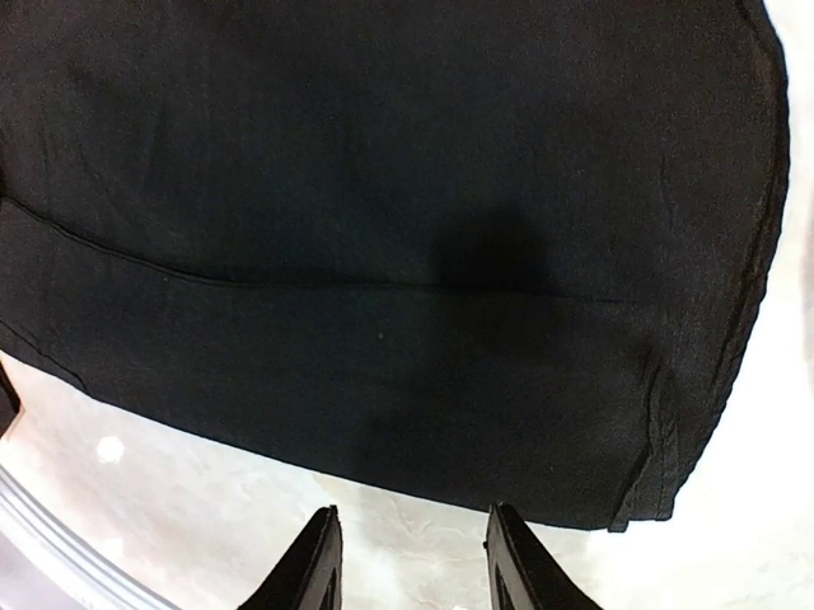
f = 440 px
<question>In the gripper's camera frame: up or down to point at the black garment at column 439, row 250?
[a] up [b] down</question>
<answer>a</answer>
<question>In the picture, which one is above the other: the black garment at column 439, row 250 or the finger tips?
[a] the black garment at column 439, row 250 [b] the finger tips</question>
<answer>a</answer>
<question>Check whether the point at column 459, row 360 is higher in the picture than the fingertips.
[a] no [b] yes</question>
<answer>b</answer>
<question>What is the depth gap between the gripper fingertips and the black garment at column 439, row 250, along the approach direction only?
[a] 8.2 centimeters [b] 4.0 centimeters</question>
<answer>a</answer>
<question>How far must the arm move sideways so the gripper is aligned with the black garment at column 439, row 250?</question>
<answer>1.0 centimeters right</answer>
